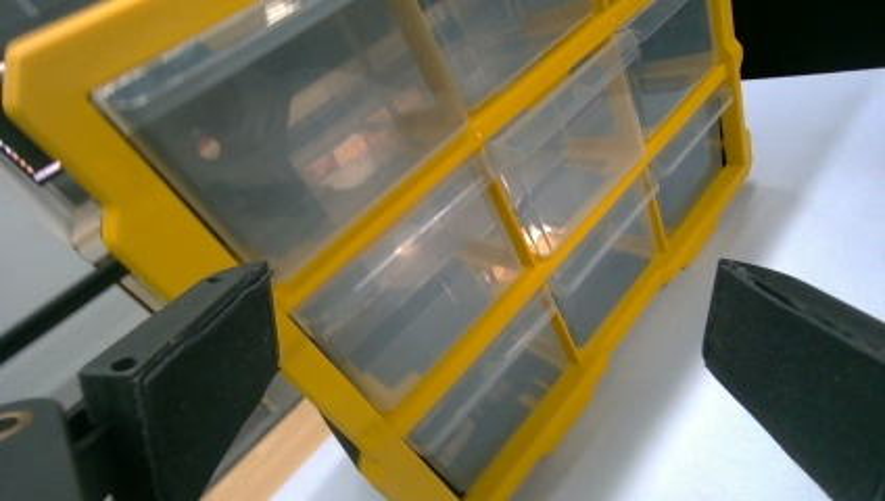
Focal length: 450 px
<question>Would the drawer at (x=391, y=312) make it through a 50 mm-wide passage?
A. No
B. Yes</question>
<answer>A.</answer>
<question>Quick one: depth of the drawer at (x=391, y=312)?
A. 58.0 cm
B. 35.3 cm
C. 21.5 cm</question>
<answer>C.</answer>
